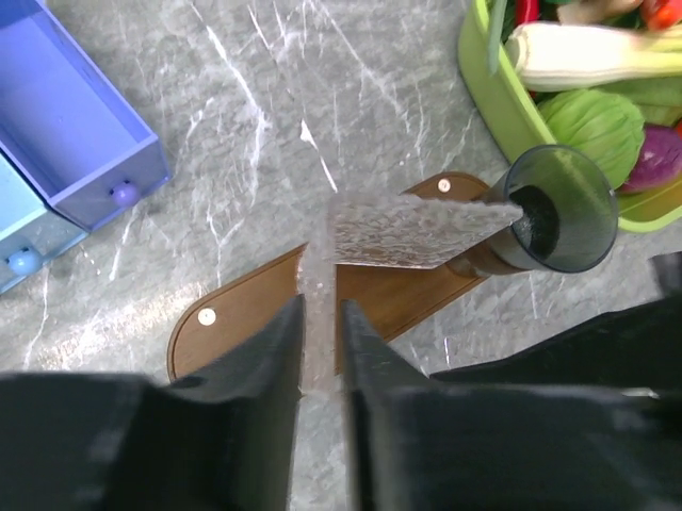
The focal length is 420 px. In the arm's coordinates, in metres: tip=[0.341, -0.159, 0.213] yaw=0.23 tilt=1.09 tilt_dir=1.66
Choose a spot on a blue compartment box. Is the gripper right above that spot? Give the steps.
Blue compartment box: pixel (77, 141)
Where the gripper would land: (273, 325)
Offset right in the image: about -0.156 m
Offset up in the image: about 0.136 m
Image right, in the arm's axes = (cos(yaw), sin(yaw)) = (cos(0.23), sin(0.23)) = (0.974, 0.228)
Image up, in the arm's axes = (-sin(yaw), cos(yaw)) = (-0.228, 0.974)
Move = offset right * image right + offset up * image up = -0.156 * (0.974, 0.228) + 0.136 * (-0.228, 0.974) = (-0.183, 0.097) m
Goal = tip + move = (0.341, -0.159) + (-0.183, 0.097) = (0.158, -0.062) m
Length of the move = sqrt((-0.183)^2 + 0.097^2) = 0.207 m
Lined up (within 0.02 m)? 0.207 >= 0.02, so no
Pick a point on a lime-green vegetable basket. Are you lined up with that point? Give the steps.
Lime-green vegetable basket: pixel (517, 127)
Where the gripper would land: (273, 325)
Offset right in the image: about 0.197 m
Offset up in the image: about 0.171 m
Image right, in the arm's axes = (cos(yaw), sin(yaw)) = (cos(0.23), sin(0.23)) = (0.974, 0.228)
Image up, in the arm's axes = (-sin(yaw), cos(yaw)) = (-0.228, 0.974)
Move = offset right * image right + offset up * image up = 0.197 * (0.974, 0.228) + 0.171 * (-0.228, 0.974) = (0.153, 0.211) m
Goal = tip + move = (0.341, -0.159) + (0.153, 0.211) = (0.494, 0.052) m
Length of the move = sqrt(0.153^2 + 0.211^2) = 0.261 m
Lined up (within 0.02 m)? 0.261 >= 0.02, so no
